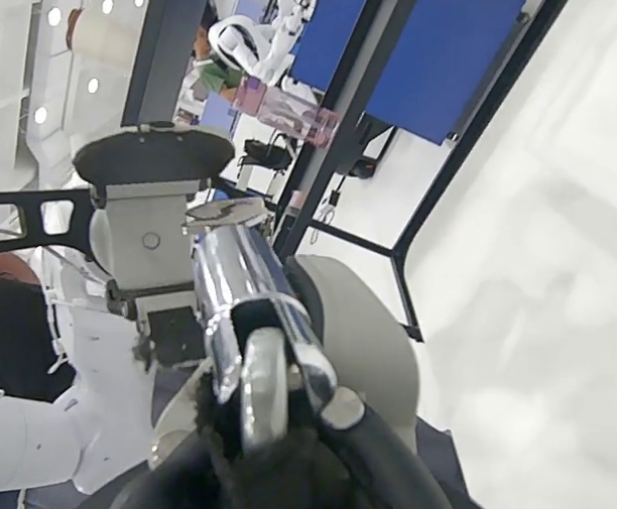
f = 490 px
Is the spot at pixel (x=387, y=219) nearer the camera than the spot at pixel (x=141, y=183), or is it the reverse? spot at pixel (x=141, y=183)
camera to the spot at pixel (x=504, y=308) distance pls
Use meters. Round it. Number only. 0.46
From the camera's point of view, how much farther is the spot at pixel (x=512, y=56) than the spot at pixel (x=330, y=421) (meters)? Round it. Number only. 0.87
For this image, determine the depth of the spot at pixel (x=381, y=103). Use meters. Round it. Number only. 1.50
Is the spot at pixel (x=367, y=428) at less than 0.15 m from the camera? Yes
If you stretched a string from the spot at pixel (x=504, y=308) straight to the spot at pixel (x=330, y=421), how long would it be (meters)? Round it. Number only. 0.42
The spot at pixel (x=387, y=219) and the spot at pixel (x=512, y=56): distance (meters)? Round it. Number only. 1.26
